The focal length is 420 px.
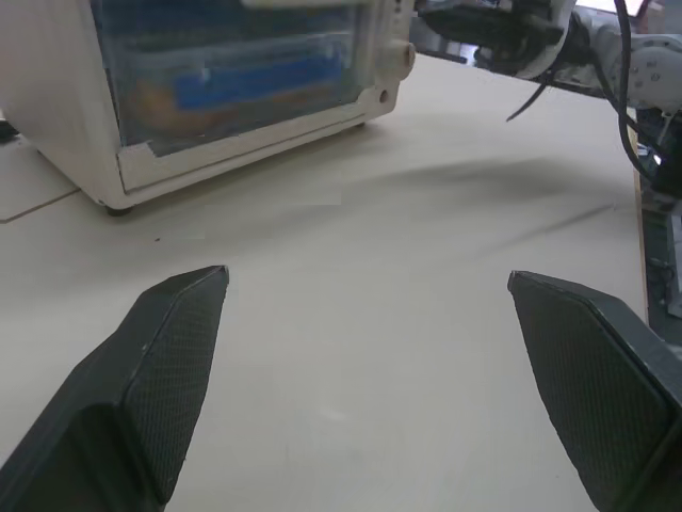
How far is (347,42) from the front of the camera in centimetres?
34.4

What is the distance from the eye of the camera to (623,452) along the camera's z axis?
6.3 centimetres

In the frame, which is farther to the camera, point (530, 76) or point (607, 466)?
point (530, 76)

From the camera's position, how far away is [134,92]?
23.8cm

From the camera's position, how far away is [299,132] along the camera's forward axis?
349 mm

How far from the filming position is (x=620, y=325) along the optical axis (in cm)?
6.7

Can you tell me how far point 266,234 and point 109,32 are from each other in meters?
0.143

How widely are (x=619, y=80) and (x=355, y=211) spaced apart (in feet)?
0.793

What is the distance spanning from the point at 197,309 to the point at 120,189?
8.41 inches

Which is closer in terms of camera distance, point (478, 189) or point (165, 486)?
point (165, 486)

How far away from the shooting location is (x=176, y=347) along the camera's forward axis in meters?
0.071

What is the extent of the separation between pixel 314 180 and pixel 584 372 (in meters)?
0.301

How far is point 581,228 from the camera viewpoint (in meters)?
0.339

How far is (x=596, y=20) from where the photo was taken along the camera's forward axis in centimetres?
33.5

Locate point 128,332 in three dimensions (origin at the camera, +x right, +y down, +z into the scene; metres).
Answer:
(-0.034, 0.012, 0.066)

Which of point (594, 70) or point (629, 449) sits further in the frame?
point (594, 70)

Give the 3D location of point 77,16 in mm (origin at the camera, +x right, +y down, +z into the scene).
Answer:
(-127, -116, 199)
